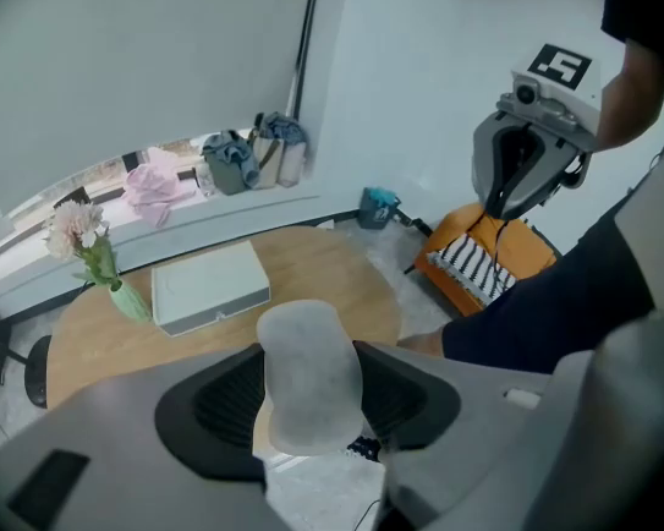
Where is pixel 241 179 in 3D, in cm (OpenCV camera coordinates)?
(-42.1, -40.5, 74.7)

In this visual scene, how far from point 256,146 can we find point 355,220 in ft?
3.362

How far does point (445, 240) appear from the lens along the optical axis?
93.0 cm

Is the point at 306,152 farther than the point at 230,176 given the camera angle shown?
Yes

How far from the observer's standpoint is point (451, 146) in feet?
3.785

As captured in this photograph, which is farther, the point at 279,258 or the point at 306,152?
the point at 306,152

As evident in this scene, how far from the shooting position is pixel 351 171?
3.734ft

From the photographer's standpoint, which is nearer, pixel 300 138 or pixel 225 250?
pixel 225 250

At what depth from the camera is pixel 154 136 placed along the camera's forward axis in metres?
0.513

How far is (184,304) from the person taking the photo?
0.994 feet

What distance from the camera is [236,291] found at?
35.5cm

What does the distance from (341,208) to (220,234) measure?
0.879 meters

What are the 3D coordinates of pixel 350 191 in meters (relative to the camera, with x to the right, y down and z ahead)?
(0.140, -0.534, 1.277)

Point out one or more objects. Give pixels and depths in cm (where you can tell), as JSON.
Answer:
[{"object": "frosted cotton swab container", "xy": [308, 363]}, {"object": "tabletop", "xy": [324, 264], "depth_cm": 55.2}]

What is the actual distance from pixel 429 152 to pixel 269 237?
150.8cm

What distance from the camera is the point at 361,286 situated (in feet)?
1.751

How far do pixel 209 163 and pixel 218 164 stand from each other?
0.045 metres

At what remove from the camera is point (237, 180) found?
0.742 m
